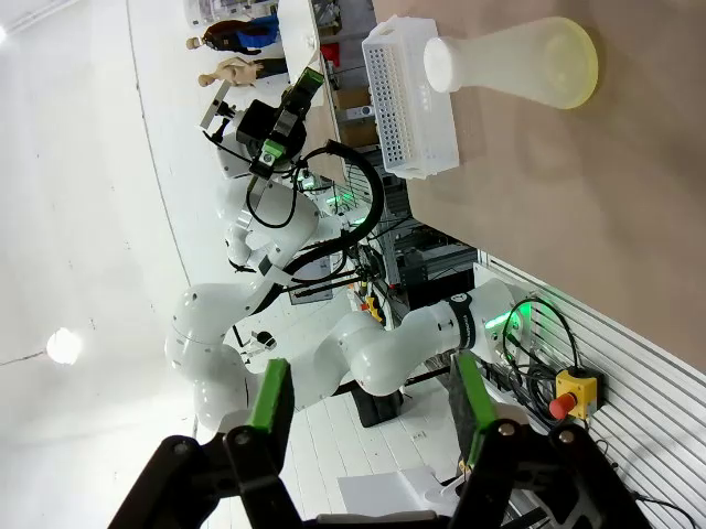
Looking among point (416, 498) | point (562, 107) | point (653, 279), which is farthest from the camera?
point (416, 498)

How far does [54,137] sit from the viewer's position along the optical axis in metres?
3.358

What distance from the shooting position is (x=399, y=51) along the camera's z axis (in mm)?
744

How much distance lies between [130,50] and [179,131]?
1.149 m

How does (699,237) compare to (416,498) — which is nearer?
(699,237)

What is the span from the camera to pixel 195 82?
3804mm

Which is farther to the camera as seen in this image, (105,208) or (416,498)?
(105,208)

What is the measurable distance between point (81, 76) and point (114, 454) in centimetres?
395.0

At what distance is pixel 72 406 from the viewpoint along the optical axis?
3660 millimetres

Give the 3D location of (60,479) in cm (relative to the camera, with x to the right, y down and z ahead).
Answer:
(-276.8, 195.8, 262.9)

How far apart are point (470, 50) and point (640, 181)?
8.32 inches

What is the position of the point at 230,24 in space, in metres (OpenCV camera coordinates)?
(-1.061, -2.083, 2.820)

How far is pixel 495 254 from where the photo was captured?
2.086ft

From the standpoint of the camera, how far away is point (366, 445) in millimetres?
2999

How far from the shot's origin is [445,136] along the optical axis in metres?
0.648

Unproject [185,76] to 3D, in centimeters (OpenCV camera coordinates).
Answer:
(-185.0, -212.3, 374.0)

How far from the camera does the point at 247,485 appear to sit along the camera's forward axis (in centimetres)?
9.1

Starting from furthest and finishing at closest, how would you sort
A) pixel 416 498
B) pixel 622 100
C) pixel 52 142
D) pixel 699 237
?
pixel 52 142 → pixel 416 498 → pixel 622 100 → pixel 699 237

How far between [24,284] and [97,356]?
129.7 cm

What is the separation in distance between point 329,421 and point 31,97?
15.485 ft

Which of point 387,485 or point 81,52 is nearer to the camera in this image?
point 387,485

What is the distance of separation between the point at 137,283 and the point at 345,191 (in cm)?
314.1

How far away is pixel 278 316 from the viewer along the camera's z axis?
4.179 meters
